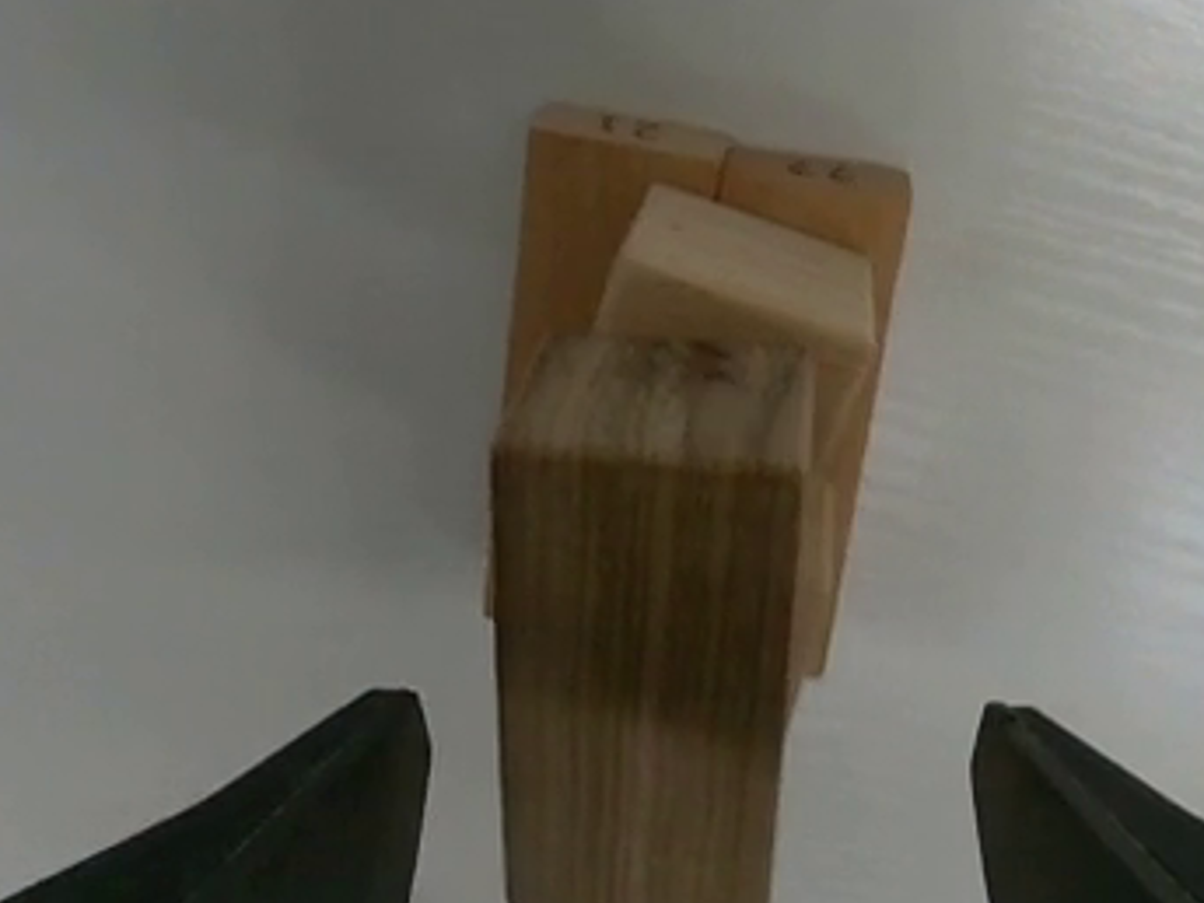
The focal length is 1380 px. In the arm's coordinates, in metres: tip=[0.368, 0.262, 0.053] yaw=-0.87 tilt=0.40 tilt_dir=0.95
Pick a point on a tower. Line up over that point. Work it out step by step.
Tower: at (656, 565)
Spot straight below the gripper: (689, 727)
Error right in the image ≈ -0.002 m
Error up in the image ≈ 0.026 m
Image right, in the arm's axes = (cos(yaw), sin(yaw)) = (cos(-0.87), sin(-0.87)) = (0.645, -0.764)
Image up, in the arm's axes = (-sin(yaw), cos(yaw)) = (0.764, 0.645)
Move = error right × image right + error up × image up = -0.002 × (0.645, -0.764) + 0.026 × (0.764, 0.645) = (0.019, 0.018) m
Target = tip + move = (0.368, 0.262) + (0.019, 0.018) = (0.387, 0.280) m
Length of the move = √(0.019² + 0.018²) = 0.026 m
Lined up before the move (within 0.02 m)? 0.026 ≥ 0.02, so no
